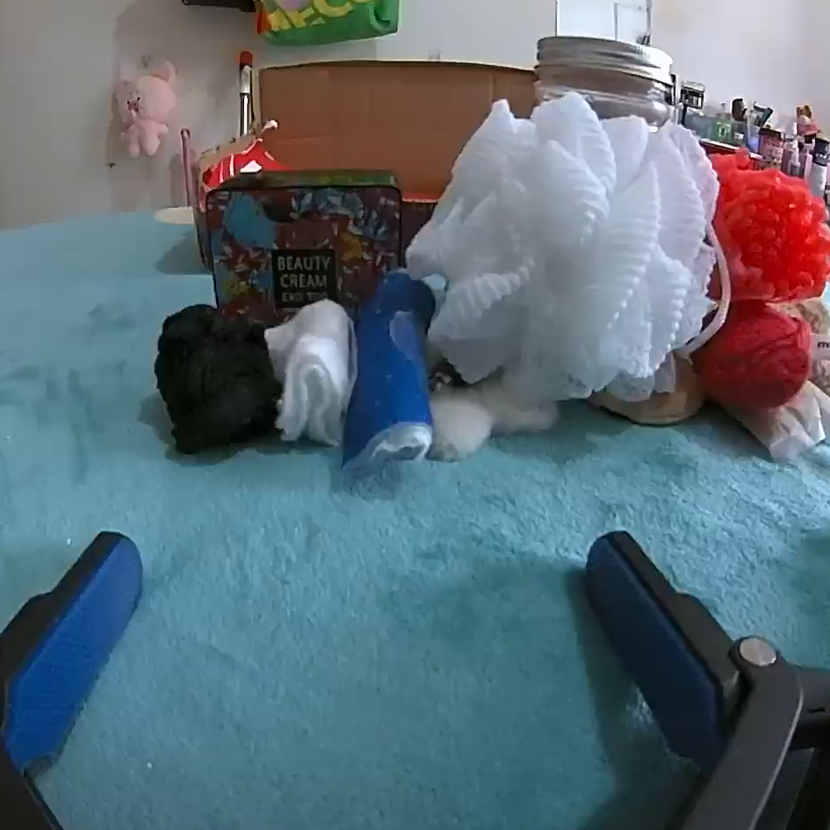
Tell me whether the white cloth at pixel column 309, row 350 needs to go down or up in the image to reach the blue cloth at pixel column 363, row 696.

down

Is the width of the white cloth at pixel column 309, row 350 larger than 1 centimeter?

Yes.

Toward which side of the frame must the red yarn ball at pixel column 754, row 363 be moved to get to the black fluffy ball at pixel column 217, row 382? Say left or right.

left

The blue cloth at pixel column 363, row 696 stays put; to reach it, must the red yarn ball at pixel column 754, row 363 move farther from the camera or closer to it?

closer

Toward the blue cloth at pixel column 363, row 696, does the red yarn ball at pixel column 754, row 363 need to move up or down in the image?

down

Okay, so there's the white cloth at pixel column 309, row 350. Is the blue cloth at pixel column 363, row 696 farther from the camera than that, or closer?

closer

